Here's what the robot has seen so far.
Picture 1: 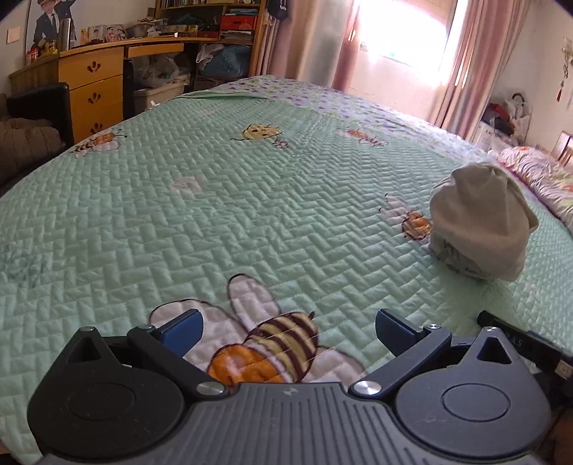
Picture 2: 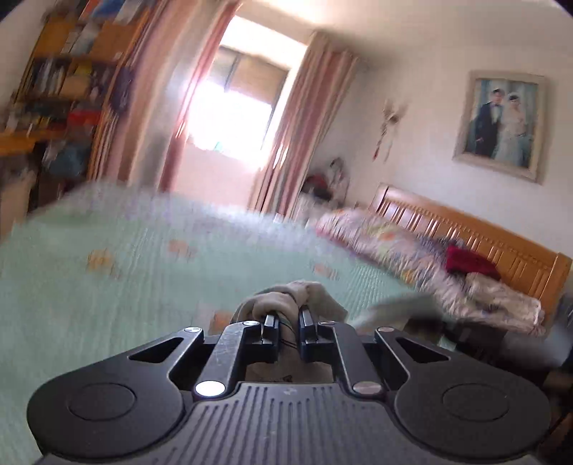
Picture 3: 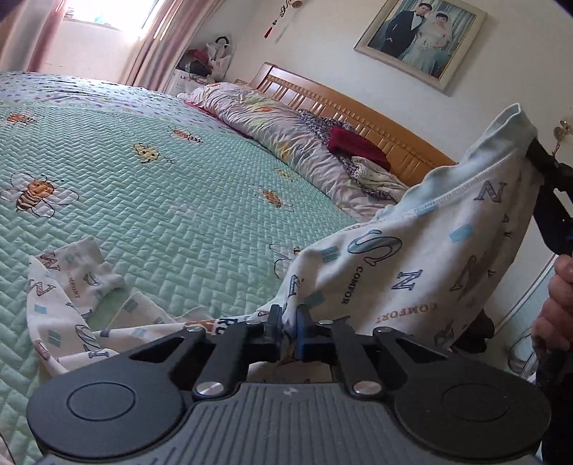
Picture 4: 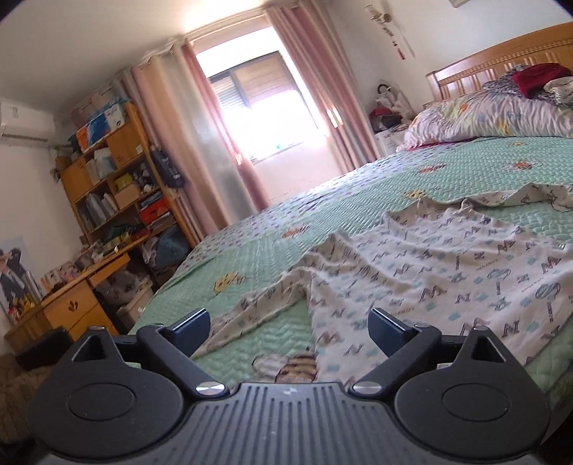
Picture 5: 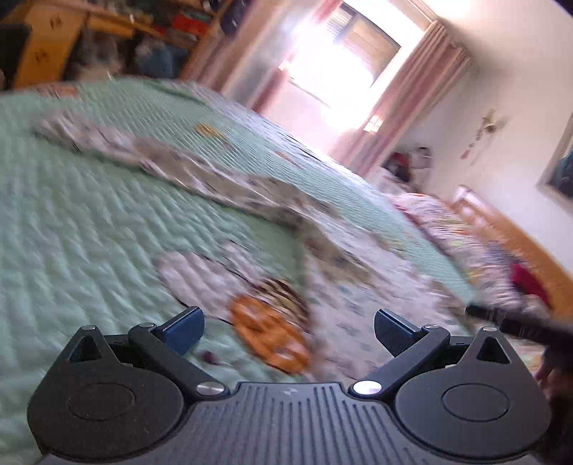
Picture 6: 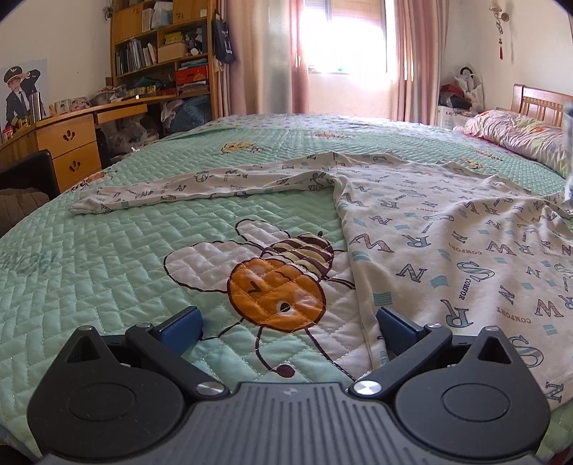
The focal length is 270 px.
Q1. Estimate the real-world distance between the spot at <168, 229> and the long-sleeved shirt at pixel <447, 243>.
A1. About 25.2 cm.

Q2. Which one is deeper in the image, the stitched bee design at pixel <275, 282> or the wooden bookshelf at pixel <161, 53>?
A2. The wooden bookshelf.

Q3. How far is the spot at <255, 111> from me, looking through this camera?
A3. About 206.1 cm.

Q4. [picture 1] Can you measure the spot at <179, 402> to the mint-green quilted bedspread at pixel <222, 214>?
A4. About 26.2 cm.

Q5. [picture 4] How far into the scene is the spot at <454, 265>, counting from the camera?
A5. About 31.8 cm.

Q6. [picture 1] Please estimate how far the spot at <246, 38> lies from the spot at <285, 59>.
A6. About 38.6 cm.

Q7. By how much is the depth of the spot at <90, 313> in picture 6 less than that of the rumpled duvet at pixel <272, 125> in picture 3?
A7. 106.8 cm.

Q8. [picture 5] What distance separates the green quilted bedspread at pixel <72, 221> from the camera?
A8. About 14.0 cm.

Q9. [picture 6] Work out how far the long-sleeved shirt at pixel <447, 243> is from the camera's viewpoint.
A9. About 20.0 cm.

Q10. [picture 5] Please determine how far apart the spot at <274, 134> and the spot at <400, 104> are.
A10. About 185.9 cm.

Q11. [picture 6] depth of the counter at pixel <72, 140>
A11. About 86.0 cm.

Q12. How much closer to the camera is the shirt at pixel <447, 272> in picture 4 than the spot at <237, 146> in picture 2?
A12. 240.2 cm.

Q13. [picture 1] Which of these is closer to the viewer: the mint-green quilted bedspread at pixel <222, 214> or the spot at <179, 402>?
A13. The spot at <179, 402>.

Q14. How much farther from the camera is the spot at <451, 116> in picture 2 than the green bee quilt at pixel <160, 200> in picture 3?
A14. 132.8 cm.

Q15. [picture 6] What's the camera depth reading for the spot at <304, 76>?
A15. About 199.5 cm.

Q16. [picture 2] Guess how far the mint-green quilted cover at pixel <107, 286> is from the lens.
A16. About 47.6 cm.

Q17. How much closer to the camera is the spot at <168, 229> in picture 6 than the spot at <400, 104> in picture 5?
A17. 203.0 cm.

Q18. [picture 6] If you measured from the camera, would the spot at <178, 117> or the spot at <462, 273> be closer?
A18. The spot at <462, 273>.

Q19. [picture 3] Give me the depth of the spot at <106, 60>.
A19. About 144.2 cm.

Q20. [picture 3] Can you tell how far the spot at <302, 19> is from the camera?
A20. About 167.1 cm.

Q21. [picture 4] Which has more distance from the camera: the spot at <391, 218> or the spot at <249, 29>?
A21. The spot at <249, 29>.

